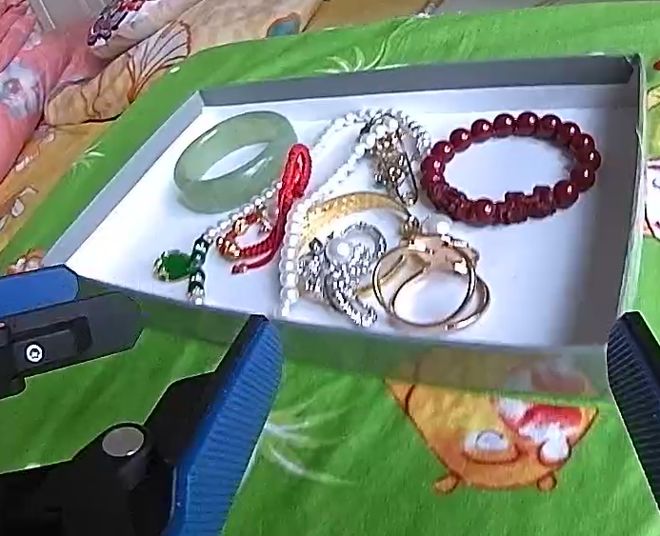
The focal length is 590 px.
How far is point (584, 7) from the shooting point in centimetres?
34.3

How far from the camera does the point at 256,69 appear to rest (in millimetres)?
458

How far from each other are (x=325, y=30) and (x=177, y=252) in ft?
0.840

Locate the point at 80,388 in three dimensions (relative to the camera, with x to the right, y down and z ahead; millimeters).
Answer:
(-127, 63, 274)

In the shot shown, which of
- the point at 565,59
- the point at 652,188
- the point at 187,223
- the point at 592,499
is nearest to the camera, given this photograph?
the point at 592,499

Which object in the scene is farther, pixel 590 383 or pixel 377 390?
pixel 377 390

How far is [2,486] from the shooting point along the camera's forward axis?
0.258 feet

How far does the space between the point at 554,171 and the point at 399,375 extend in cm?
12.0

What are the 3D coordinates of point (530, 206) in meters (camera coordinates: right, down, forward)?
(0.081, -0.025, 0.229)

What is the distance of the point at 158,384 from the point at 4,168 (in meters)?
1.002

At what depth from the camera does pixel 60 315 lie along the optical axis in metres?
0.165

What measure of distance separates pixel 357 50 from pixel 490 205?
0.225 meters

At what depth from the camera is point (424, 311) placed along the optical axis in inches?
8.87

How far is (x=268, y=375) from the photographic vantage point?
0.114m

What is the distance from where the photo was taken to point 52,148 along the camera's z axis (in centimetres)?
102.6

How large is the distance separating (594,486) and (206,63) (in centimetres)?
48.7

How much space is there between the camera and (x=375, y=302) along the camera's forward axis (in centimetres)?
23.7

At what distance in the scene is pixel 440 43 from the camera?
0.378 m

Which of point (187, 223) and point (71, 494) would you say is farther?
point (187, 223)

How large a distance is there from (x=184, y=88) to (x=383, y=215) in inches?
12.01

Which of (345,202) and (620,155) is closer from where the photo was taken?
(620,155)

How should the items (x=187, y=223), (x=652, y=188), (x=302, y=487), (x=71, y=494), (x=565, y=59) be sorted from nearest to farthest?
1. (x=71, y=494)
2. (x=302, y=487)
3. (x=652, y=188)
4. (x=565, y=59)
5. (x=187, y=223)

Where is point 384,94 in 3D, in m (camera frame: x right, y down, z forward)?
(0.030, -0.099, 0.325)
